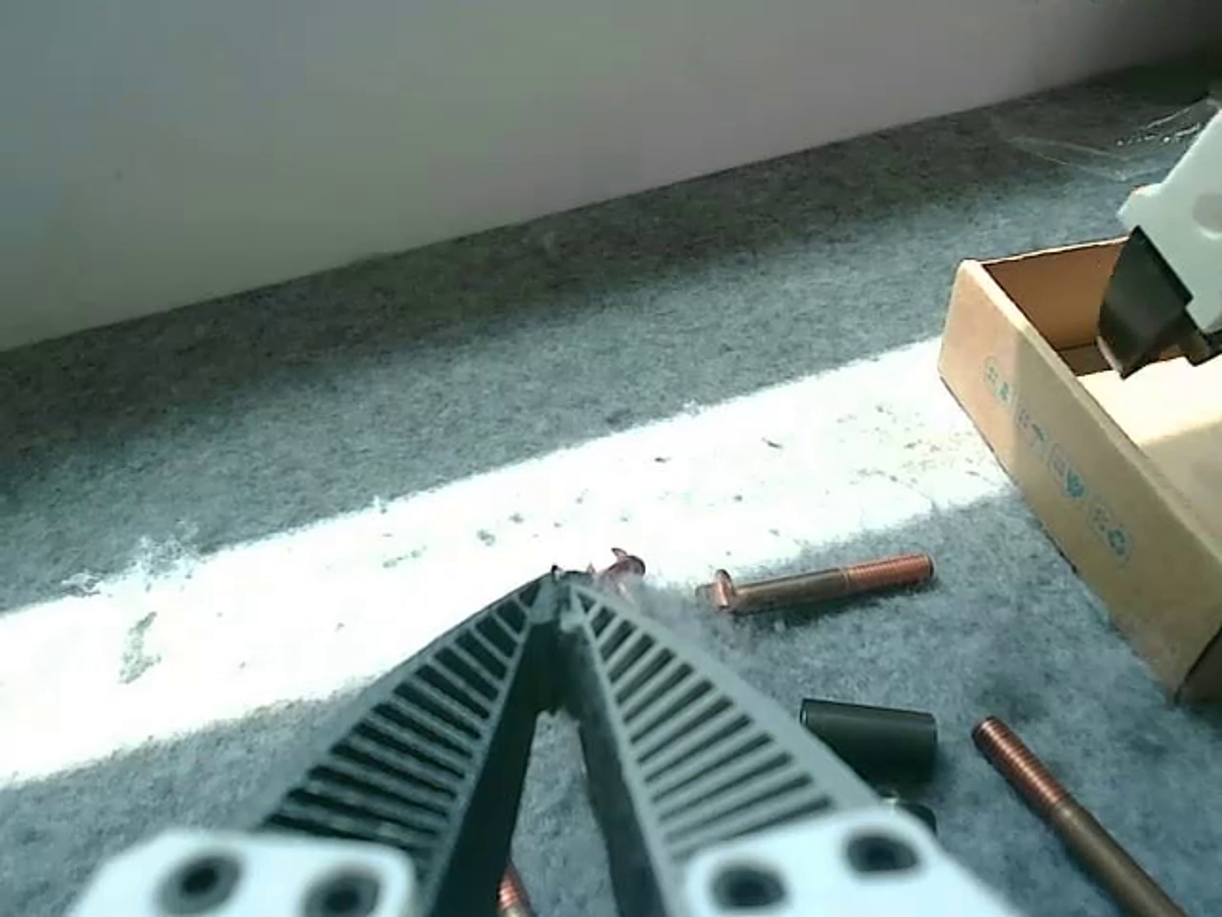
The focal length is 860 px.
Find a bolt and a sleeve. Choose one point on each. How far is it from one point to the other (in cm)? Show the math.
Bolt: at (820, 583), depth ≈ 26.5 cm
Sleeve: at (869, 734), depth ≈ 22.3 cm
Difference across the image ≈ 3.3 cm
Depth difference = 26.5 - 22.3 = 4.2 cm
Total distance = √(difference across the image² + depth difference²) = √(3.3² + 4.2²) = 5.3 cm
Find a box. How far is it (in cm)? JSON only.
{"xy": [1070, 480], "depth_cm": 26.2}
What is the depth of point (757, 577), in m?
0.279
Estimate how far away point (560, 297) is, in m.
0.410
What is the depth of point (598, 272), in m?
0.424
